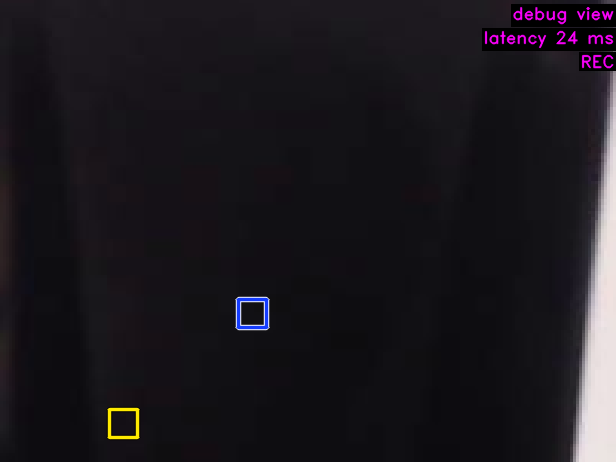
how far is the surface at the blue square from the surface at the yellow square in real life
1.5 cm
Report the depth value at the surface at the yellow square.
9.0 cm
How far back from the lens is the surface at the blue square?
9.0 cm
